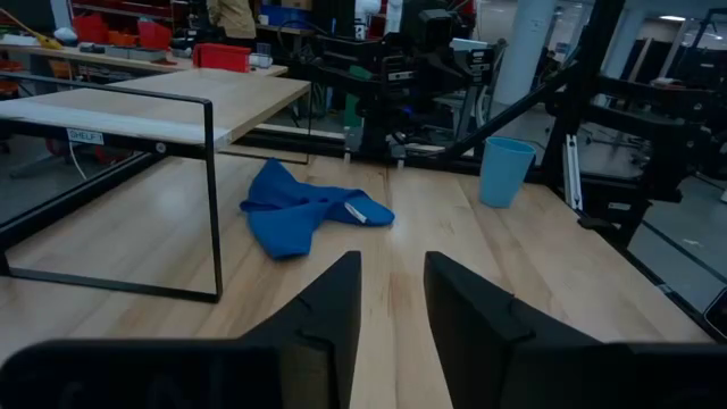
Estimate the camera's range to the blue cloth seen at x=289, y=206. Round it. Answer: 49 centimetres.
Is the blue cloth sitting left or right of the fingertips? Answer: Left.
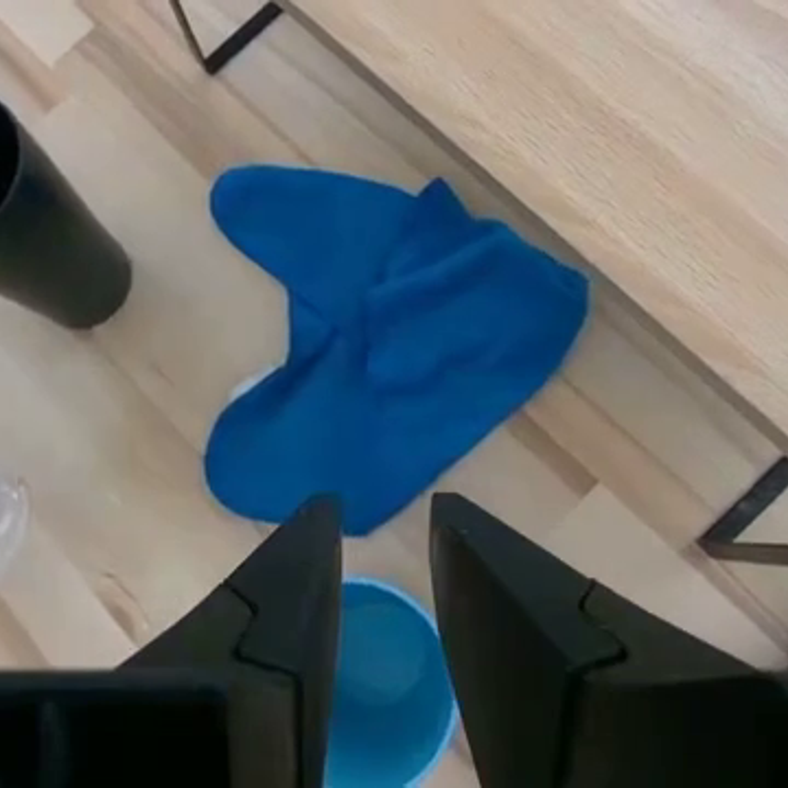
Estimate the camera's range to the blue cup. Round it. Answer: 34 centimetres.
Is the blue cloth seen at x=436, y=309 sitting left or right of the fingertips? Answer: Right.
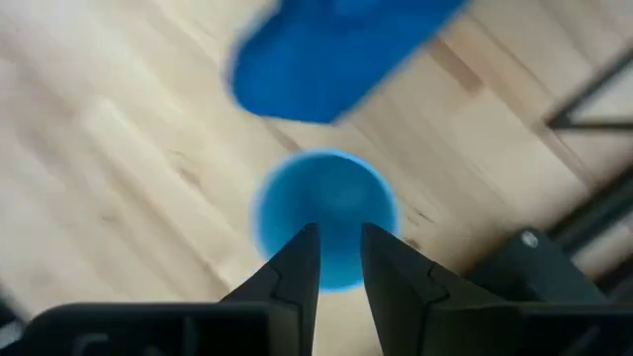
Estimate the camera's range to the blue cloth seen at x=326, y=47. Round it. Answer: 25 centimetres.
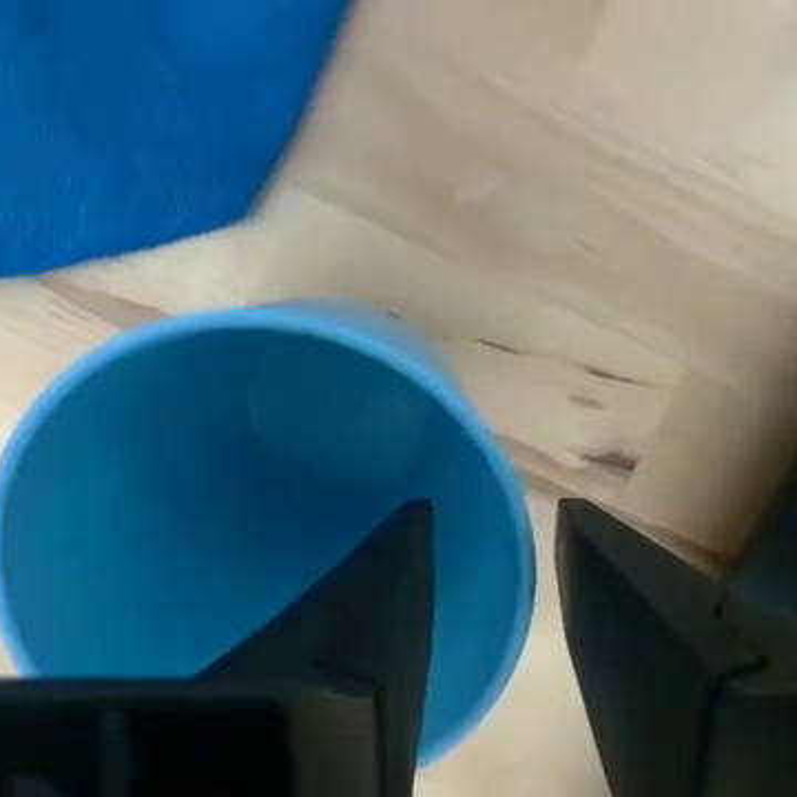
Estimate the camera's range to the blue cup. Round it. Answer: 17 centimetres.
